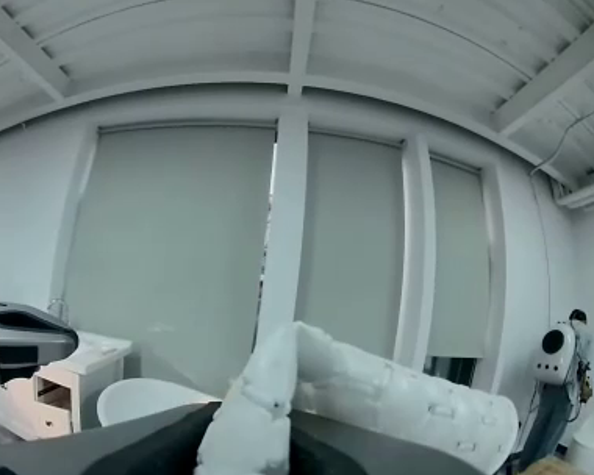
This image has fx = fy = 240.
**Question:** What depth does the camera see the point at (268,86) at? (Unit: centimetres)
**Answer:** The depth is 162.9 cm.

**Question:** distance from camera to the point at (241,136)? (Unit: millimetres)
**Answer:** Looks like 1696 mm.

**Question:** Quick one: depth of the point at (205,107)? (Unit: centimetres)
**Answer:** Its depth is about 156.9 cm.

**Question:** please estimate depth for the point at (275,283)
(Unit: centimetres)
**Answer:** 137.4 cm, roughly.

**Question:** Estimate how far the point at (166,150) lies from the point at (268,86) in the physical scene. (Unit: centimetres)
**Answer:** Estimated: 87.3 cm.

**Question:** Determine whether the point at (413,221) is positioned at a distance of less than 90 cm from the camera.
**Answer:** nope

